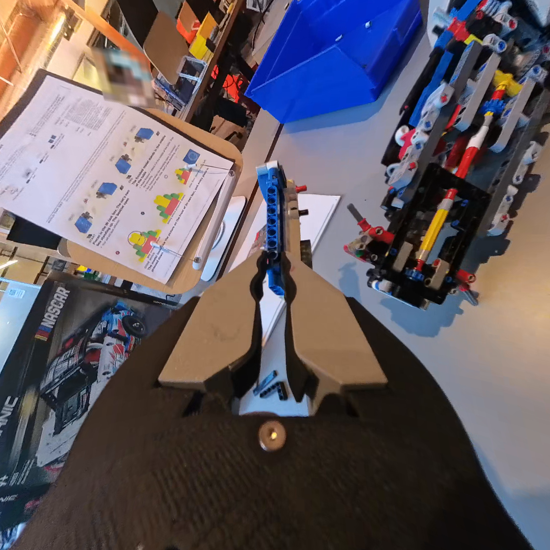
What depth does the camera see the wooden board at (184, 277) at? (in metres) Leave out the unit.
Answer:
0.446
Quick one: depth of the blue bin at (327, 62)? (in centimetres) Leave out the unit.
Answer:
31.1
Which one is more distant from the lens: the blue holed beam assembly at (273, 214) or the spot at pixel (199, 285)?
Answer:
spot at pixel (199, 285)
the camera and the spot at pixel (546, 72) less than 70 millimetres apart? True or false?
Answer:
false
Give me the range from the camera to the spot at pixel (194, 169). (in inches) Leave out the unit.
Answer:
18.4
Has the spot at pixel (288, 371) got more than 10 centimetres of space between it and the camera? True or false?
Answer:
false
